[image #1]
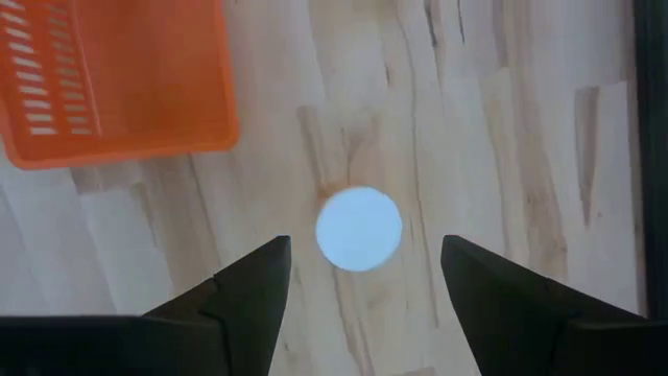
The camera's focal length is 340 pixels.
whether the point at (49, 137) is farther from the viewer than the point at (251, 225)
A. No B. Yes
A. No
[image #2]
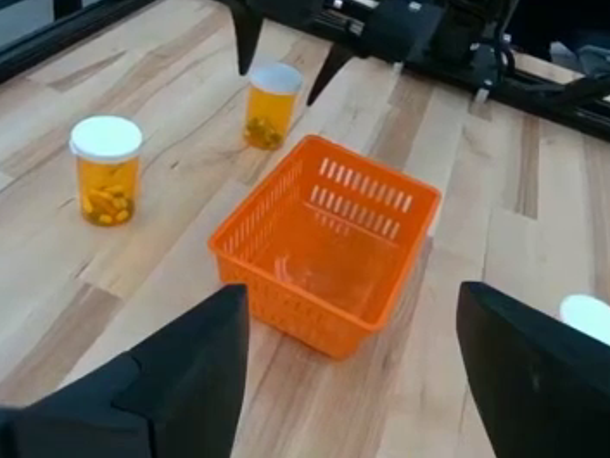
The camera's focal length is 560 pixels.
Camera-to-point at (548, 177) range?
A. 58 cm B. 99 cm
A. 58 cm
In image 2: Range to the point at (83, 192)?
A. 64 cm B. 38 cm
B. 38 cm
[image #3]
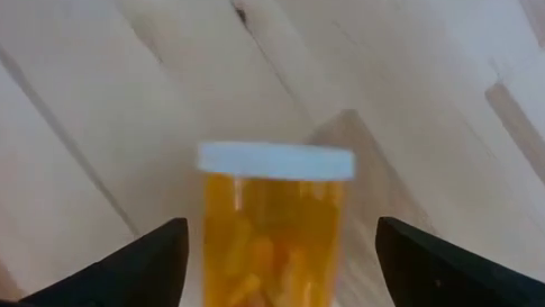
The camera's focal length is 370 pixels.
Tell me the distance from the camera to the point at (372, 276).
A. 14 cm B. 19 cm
A. 14 cm
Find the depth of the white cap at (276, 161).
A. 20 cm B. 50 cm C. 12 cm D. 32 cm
C. 12 cm
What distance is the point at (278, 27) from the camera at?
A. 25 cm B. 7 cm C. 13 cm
C. 13 cm
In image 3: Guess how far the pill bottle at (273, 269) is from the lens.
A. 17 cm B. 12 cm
B. 12 cm
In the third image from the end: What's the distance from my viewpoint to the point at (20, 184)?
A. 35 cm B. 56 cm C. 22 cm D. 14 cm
C. 22 cm
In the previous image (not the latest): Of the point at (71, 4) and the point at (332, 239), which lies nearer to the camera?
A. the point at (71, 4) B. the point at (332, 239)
B. the point at (332, 239)
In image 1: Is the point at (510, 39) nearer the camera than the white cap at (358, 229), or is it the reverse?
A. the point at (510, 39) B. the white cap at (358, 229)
B. the white cap at (358, 229)
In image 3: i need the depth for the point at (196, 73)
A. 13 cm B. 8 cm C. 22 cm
A. 13 cm
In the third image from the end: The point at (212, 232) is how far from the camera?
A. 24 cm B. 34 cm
A. 24 cm
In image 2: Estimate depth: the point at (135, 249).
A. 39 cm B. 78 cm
A. 39 cm
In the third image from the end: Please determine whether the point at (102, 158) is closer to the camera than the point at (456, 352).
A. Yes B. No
A. Yes
